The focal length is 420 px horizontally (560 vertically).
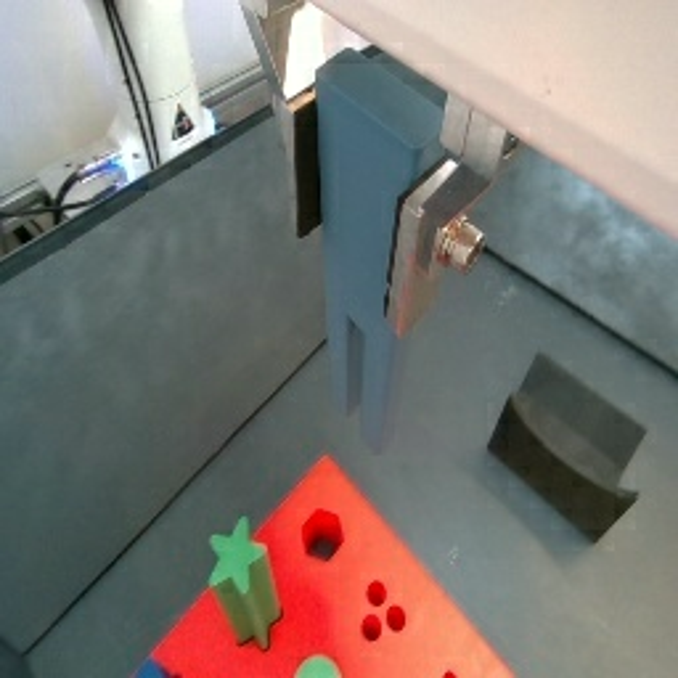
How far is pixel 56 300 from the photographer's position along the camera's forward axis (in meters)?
0.371

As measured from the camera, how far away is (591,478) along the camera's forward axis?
375 millimetres

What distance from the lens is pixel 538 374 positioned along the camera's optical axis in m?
0.478

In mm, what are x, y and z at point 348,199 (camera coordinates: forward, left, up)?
(142, -6, 36)

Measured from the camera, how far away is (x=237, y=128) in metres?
0.487

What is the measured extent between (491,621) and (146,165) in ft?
1.992

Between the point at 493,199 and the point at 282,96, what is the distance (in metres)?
0.564

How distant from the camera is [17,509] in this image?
0.350 meters

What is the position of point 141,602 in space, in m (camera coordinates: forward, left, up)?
(0.374, 0.172, -0.178)

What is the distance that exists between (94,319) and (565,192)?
1.945 ft

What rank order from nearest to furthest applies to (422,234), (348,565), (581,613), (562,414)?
(422,234) → (348,565) → (581,613) → (562,414)

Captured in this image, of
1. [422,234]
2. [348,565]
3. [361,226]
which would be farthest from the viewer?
[348,565]

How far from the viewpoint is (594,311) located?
54.4 centimetres

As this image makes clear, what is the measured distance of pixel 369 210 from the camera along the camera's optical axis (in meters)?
0.137

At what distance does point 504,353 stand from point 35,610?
530 mm

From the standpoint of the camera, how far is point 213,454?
1.457ft

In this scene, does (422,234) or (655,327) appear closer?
(422,234)

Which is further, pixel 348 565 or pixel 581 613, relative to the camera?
pixel 581 613

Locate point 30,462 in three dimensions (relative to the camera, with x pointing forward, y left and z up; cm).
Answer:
(35.6, 26.1, -7.8)

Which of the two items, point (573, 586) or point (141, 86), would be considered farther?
point (141, 86)

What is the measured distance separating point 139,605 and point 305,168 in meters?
0.363

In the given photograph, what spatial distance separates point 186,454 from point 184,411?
3.3 centimetres

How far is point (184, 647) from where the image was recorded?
1.023ft
